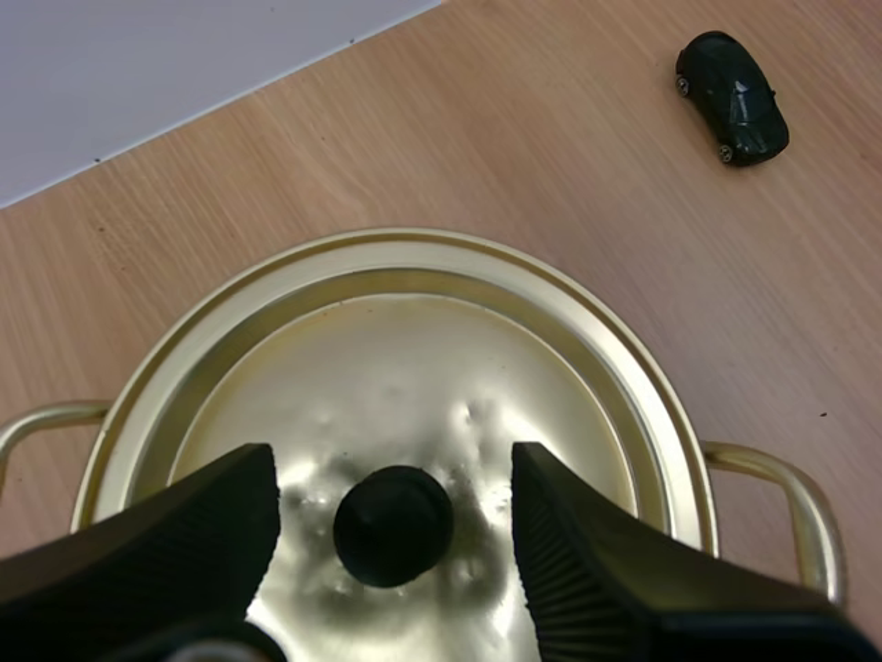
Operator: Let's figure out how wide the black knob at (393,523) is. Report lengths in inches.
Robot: 1.2 in
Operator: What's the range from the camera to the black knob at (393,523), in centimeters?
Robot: 11.5 cm
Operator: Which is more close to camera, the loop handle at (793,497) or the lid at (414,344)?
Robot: the loop handle
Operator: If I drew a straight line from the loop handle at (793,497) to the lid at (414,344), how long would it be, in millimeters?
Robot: 106 mm
